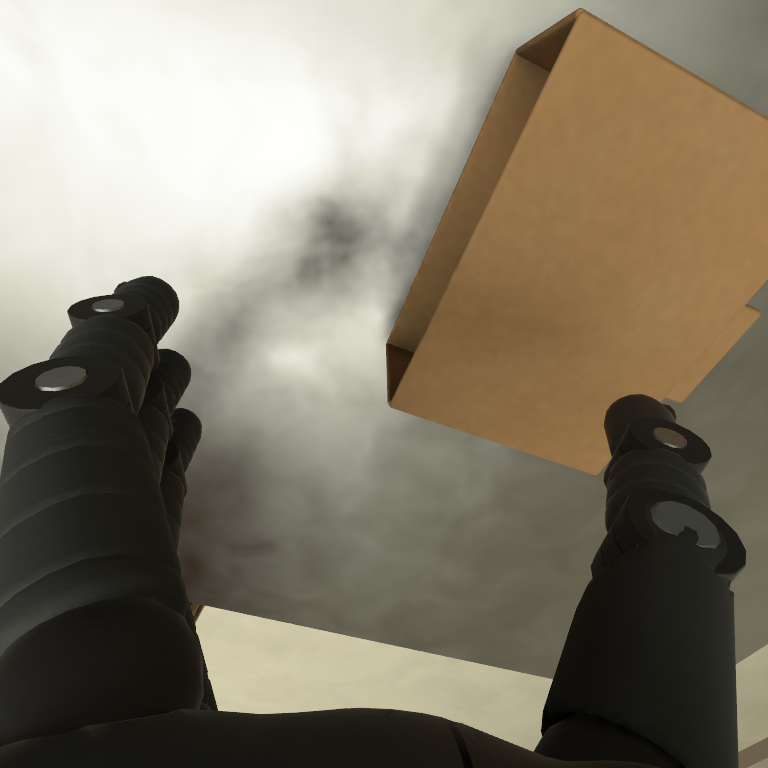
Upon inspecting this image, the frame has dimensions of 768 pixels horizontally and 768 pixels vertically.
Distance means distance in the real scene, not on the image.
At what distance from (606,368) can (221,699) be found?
259.2cm

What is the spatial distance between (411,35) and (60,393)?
8.24 inches

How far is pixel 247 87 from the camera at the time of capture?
0.648 ft

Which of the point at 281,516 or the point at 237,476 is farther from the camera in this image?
the point at 281,516

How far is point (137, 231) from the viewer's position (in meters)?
0.230

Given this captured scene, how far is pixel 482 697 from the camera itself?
207.2 cm

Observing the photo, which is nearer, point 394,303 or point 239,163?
point 239,163

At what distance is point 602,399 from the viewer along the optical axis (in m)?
0.198

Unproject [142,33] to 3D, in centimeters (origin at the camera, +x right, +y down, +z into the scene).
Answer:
(-10.8, -15.6, 18.7)

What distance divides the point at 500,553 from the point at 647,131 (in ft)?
1.067

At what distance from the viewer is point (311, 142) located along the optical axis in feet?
0.686

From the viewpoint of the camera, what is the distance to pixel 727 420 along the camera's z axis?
0.976 feet

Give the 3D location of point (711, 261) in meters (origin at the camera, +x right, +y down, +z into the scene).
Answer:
(0.129, -0.048, 0.166)

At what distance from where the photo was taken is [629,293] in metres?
0.172

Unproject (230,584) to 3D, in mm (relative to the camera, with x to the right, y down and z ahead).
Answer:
(-141, 185, 387)

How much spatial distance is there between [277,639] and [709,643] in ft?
6.858

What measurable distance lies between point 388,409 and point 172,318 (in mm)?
187

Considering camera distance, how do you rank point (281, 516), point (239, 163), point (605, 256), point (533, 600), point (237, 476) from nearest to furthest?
1. point (605, 256)
2. point (239, 163)
3. point (237, 476)
4. point (281, 516)
5. point (533, 600)

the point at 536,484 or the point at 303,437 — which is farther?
the point at 536,484

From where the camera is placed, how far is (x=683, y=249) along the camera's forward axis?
0.163 metres

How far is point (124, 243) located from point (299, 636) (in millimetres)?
1946

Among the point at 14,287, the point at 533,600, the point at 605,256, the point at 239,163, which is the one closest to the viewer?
the point at 605,256

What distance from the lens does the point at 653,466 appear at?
0.327 feet
